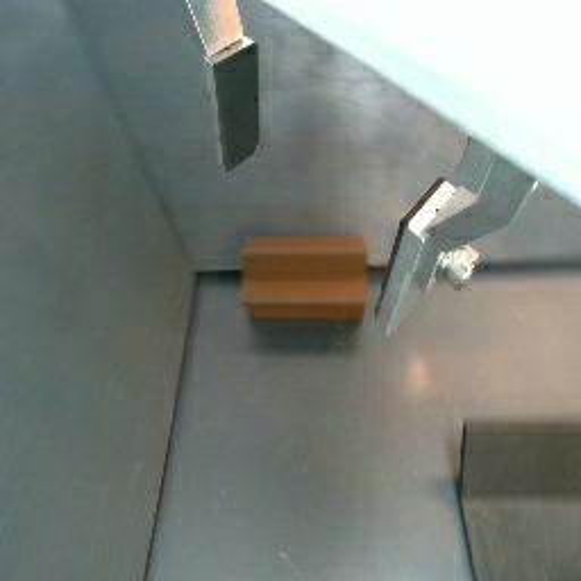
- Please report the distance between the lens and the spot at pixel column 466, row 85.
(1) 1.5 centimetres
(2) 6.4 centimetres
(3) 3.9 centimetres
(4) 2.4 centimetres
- 2
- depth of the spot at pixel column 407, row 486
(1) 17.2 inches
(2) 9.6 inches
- 2
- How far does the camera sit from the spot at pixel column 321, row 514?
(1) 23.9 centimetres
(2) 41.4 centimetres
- 1
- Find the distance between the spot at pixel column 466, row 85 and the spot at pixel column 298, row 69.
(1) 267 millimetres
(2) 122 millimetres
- 1
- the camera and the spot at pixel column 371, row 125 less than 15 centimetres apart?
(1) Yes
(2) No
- 2
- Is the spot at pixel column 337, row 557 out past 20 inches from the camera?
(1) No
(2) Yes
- 1
